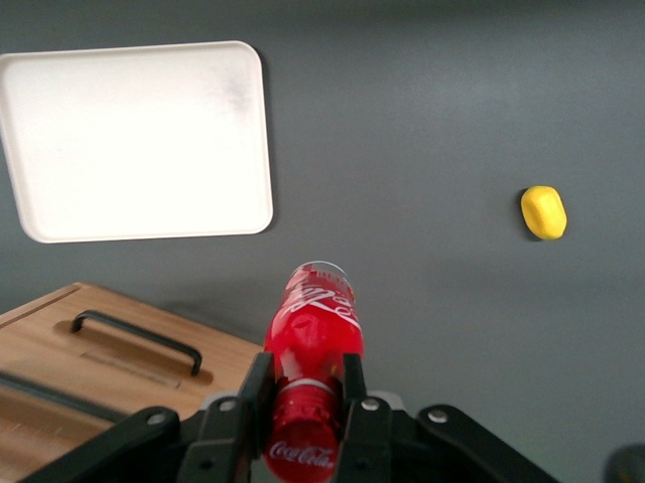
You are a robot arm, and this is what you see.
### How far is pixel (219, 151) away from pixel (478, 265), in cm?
The distance is about 42.3 centimetres.

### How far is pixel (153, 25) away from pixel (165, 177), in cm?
The distance is about 20.6 centimetres.

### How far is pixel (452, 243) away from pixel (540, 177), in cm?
The distance is about 15.8 centimetres.

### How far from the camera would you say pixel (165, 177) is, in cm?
The depth is 57.0 centimetres.

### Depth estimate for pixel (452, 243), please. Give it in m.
It's 0.587 metres away.

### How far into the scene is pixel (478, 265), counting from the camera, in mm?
594 millimetres or so.

